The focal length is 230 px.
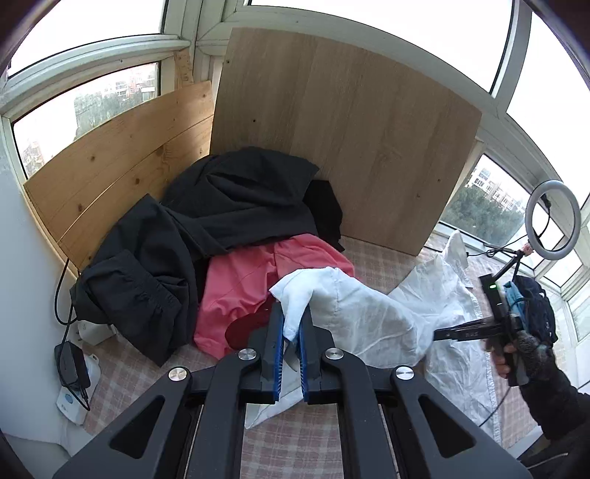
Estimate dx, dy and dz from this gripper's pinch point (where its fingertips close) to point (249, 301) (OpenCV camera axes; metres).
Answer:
(-0.059, 0.039, 0.180)

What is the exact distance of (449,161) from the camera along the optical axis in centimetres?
38.4

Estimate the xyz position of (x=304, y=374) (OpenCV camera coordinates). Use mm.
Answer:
(4, 45, 72)

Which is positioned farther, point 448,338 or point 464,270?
point 464,270

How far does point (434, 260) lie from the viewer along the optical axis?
466 millimetres

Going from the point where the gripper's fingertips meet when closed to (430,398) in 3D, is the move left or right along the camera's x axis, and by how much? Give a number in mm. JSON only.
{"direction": "right", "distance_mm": 44}

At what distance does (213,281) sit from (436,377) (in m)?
0.428

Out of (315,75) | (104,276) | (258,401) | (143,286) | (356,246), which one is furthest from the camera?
(356,246)

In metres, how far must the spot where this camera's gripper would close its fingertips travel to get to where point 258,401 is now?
0.069

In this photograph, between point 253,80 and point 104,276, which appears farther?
point 253,80

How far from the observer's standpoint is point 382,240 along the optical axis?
20.60 inches

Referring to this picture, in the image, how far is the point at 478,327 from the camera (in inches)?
9.72

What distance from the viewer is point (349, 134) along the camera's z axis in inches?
15.17

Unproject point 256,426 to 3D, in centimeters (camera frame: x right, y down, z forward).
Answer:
(-5.0, 25.0, 24.3)

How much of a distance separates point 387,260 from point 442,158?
0.895ft

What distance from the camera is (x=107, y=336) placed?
10.28 inches

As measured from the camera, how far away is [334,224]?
0.494 meters

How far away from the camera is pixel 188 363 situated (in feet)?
0.927

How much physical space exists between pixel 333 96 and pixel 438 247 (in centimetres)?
52.3

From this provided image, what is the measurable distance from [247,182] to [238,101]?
0.549ft

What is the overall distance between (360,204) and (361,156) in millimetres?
109

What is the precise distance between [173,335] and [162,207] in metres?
0.180

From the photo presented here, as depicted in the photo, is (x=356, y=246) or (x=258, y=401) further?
(x=356, y=246)

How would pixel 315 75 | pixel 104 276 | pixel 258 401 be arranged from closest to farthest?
pixel 258 401
pixel 104 276
pixel 315 75

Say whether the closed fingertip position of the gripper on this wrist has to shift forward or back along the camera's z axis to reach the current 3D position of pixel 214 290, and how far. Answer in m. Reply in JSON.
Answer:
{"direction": "forward", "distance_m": 0.185}

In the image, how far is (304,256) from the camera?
34.1 centimetres

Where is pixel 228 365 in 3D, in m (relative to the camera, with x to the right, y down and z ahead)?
(-0.022, 0.042, 0.071)
